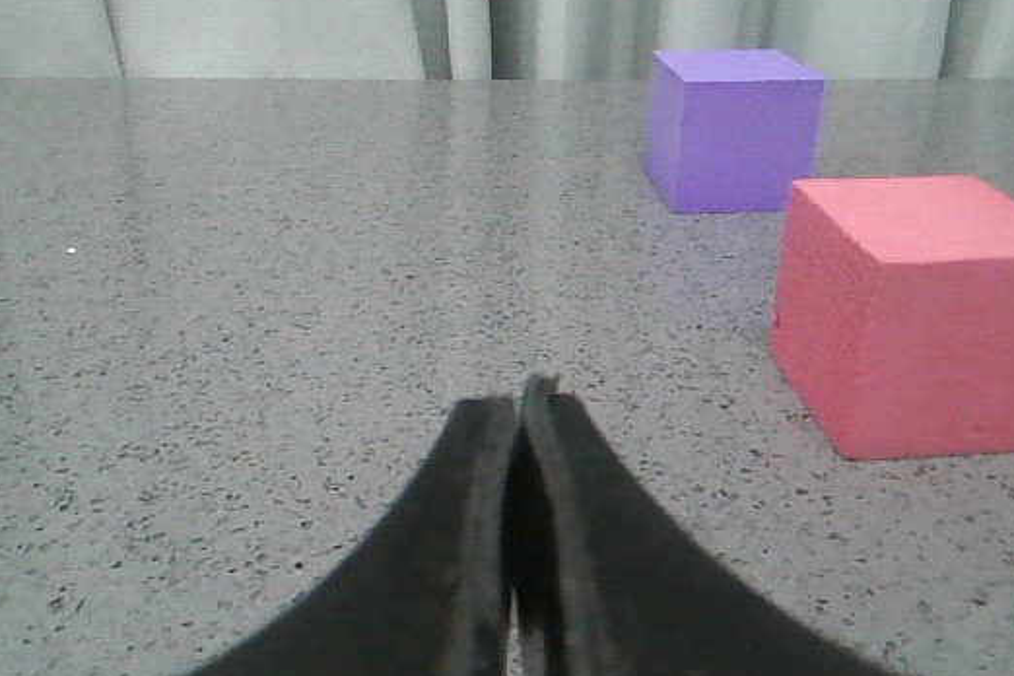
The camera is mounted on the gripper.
Relative to the camera, the pinkish-red cube at (x=929, y=311) sits at a depth of 240 mm.
The purple cube at (x=735, y=115) is roughly 77 mm across.
The real-world distance between the pinkish-red cube at (x=929, y=311) and the purple cube at (x=735, y=115) is approximately 179 mm.
